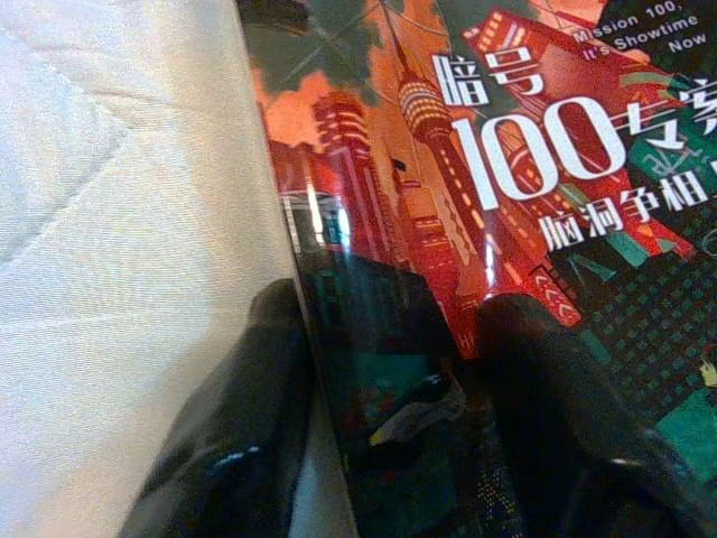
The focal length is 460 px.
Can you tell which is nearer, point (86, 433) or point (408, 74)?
point (86, 433)

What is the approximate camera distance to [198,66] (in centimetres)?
11.1

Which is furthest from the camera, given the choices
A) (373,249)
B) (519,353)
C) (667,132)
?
(667,132)

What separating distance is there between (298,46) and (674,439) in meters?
0.117

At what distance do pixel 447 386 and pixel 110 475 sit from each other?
0.216ft

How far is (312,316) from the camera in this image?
83 mm

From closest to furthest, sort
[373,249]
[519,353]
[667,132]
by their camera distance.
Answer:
1. [519,353]
2. [373,249]
3. [667,132]

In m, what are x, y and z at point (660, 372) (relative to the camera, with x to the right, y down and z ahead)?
(0.066, 0.023, 0.101)

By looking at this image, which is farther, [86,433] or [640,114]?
[640,114]

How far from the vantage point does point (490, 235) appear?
4.13 inches

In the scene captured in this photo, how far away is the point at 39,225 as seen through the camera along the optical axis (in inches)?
3.75

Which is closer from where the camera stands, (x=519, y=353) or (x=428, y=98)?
(x=519, y=353)

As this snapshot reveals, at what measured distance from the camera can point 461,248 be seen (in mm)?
103

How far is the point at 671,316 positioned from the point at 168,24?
139mm

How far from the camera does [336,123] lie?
0.097m

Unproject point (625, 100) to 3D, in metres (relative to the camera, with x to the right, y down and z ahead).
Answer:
(0.069, -0.045, 0.119)

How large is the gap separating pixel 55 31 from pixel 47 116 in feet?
0.070

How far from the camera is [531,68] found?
12.0 cm

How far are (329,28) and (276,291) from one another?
0.062m

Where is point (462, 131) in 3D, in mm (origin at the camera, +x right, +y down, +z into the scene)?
(24, -34, 112)

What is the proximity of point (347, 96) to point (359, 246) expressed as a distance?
3.5 centimetres

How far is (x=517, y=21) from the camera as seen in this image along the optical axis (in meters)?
0.125

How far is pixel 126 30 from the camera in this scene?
0.358 feet
